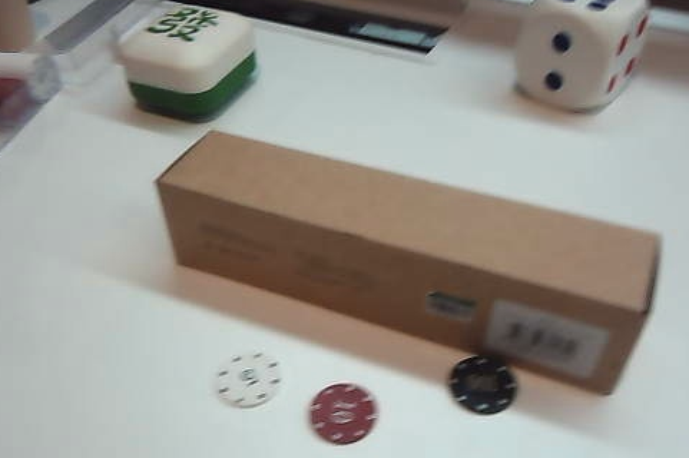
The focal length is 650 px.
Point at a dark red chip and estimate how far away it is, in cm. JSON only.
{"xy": [341, 412], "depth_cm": 36.3}
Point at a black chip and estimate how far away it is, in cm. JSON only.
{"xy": [482, 381], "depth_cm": 37.3}
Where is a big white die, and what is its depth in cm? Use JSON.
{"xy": [583, 27], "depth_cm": 50.4}
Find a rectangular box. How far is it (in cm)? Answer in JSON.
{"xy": [542, 288], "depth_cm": 33.4}
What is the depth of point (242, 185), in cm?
39.6
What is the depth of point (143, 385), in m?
0.38
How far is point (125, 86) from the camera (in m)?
0.61
